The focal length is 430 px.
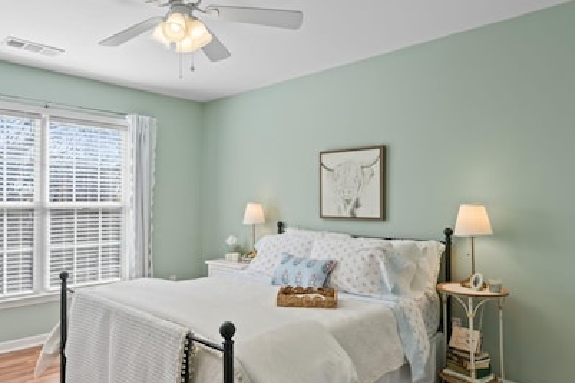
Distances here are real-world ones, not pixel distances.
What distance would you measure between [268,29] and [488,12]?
1.50 m

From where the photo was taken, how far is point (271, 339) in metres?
2.01

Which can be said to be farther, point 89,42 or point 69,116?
point 69,116

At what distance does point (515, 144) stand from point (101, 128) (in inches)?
147

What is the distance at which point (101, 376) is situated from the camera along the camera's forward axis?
2.36 m

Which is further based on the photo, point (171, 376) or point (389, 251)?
point (389, 251)

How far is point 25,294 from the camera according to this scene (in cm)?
373

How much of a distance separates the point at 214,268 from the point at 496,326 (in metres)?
2.64

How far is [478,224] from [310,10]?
1822mm

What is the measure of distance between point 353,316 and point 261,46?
2.27 m

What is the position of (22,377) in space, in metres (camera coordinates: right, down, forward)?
(-2.05, 1.44, 3.04)

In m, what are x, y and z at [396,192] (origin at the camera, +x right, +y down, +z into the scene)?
(0.90, 0.02, 3.74)

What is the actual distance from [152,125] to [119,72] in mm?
742

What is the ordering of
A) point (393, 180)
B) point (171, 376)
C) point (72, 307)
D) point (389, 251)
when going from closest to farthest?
point (171, 376), point (72, 307), point (389, 251), point (393, 180)

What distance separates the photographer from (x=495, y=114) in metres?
3.30

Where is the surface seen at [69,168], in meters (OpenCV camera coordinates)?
(-2.19, -0.23, 4.11)

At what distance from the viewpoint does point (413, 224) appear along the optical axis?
363 centimetres

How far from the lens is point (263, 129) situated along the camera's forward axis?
473 centimetres

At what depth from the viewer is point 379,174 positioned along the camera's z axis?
381 centimetres

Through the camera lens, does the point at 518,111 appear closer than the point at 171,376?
No

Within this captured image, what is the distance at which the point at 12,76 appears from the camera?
3709 millimetres

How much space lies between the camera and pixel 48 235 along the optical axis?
3913mm

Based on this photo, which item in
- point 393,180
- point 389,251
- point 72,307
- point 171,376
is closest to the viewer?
point 171,376
